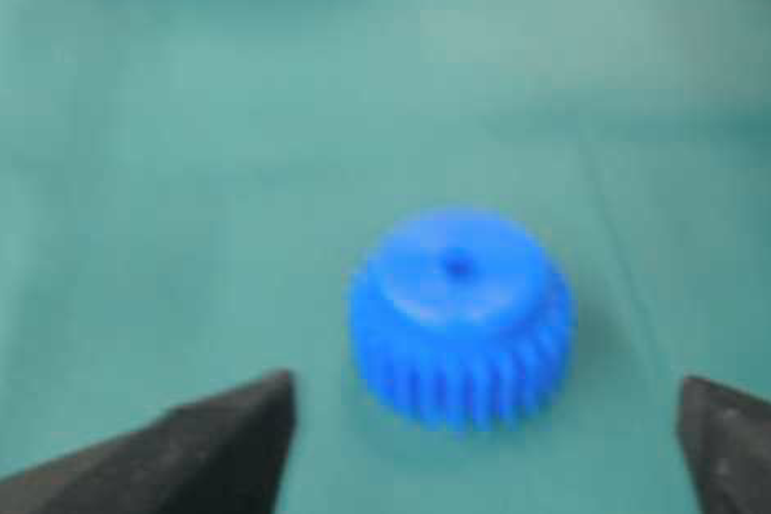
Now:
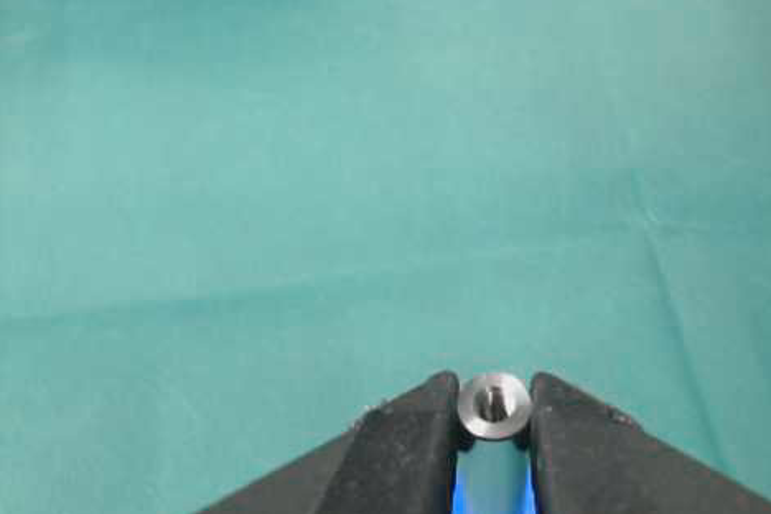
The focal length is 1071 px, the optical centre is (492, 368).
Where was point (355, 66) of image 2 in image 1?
[376, 28]
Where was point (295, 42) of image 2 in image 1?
[333, 12]
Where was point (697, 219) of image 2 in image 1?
[617, 125]
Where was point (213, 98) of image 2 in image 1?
[272, 42]
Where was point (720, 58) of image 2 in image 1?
[641, 33]
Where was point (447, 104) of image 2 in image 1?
[442, 52]
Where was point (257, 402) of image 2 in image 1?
[302, 216]
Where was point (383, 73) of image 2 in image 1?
[396, 32]
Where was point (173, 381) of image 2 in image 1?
[243, 203]
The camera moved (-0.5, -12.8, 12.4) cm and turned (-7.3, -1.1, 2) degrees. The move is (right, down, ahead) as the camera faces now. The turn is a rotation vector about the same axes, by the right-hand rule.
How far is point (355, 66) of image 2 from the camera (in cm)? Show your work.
Match in image 1: (376, 28)
Lens distortion: small
Corrected for the turn = (376, 28) rotated by (7.3, 1.1, -2) degrees = (377, -124)
Parallax in y = -124 - 66 = -190 px
Pixels from centre = -124 - 368 = -492 px
Depth = (focal length * move down - pixels from centre * move ahead) / parallax = (1071 * (-12.8) - (-492) * 12.4) / (-190) = (-13708.8 - (-6100.8)) / (-190) = -7608 / (-190) = 40.0 cm
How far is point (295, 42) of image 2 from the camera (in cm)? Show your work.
Match in image 1: (333, 12)
Lens distortion: small
Corrected for the turn = (333, 12) rotated by (7.3, 1.1, -2) degrees = (331, -140)
Parallax in y = -140 - 42 = -182 px
Pixels from centre = -140 - 368 = -508 px
Depth = (focal length * move down - pixels from centre * move ahead) / parallax = (1071 * (-12.8) - (-508) * 12.4) / (-182) = (-13708.8 - (-6299.2)) / (-182) = -7409.6 / (-182) = 40.7 cm
